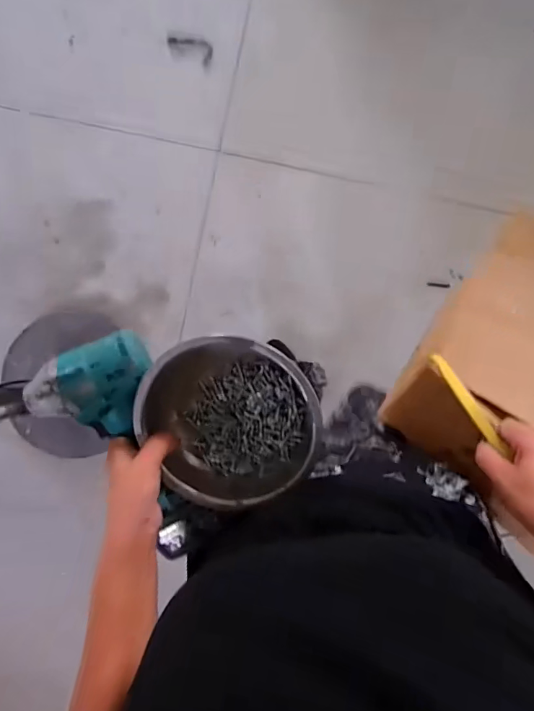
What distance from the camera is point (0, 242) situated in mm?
1468

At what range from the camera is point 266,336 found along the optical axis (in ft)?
4.773

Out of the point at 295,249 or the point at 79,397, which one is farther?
the point at 295,249

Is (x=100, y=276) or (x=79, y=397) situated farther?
(x=100, y=276)

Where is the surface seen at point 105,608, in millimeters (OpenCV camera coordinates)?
(-145, 227, 435)

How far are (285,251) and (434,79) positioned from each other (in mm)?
651

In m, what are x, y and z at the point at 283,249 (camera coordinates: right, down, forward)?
(0.048, -0.314, 1.431)

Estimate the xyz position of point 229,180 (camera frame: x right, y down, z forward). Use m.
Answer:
(-0.109, -0.503, 1.396)

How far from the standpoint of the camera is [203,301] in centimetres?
145.6

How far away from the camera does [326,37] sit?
54.51 inches

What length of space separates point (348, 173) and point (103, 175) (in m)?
0.725

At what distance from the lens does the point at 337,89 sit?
4.604 feet

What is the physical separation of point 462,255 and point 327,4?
80.4 cm

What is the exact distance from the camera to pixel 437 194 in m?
1.430

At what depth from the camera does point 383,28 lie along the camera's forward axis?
137.2 cm

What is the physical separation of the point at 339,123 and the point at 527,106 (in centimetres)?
52.7

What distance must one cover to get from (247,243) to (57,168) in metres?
0.607

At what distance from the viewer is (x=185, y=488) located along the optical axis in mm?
501

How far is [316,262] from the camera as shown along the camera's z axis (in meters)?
1.456

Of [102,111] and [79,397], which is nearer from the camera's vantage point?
[79,397]

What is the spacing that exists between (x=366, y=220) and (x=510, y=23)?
2.241 ft
